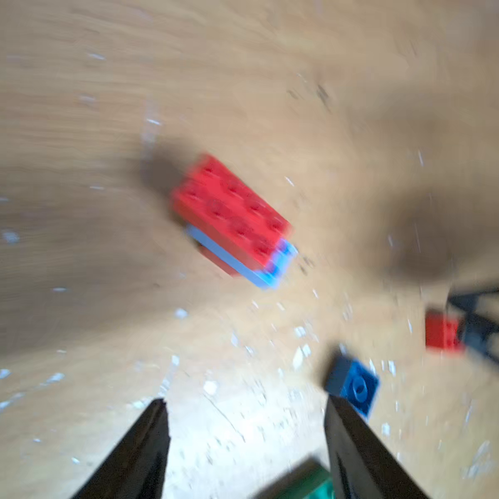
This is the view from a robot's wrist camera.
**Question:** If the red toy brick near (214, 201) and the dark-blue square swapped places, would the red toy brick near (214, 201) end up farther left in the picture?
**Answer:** no

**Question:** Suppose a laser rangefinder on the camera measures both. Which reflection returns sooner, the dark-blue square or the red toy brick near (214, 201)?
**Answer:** the red toy brick

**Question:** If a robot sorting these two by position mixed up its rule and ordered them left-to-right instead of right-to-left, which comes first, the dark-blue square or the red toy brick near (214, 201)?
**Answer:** the red toy brick

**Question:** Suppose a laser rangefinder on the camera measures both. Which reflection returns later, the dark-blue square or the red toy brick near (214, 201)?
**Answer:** the dark-blue square

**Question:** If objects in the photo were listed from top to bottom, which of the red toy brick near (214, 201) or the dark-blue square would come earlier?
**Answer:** the red toy brick

